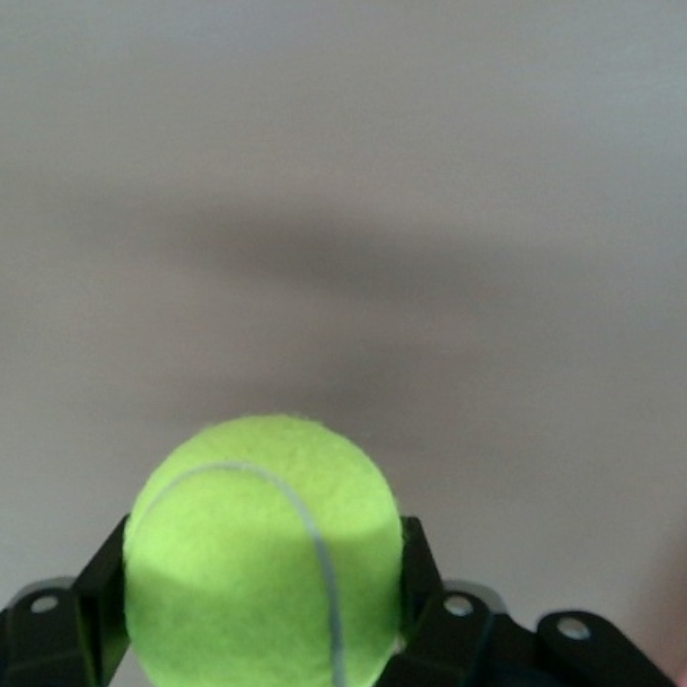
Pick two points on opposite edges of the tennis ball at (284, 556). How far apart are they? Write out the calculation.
True size ≈ 5.7 cm
Opposite edges: (124, 556), (400, 556)
Size in the image = 400 − 124 = 276 px
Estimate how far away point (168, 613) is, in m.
0.112
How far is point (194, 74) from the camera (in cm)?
27.3
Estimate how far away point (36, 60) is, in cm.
26.0
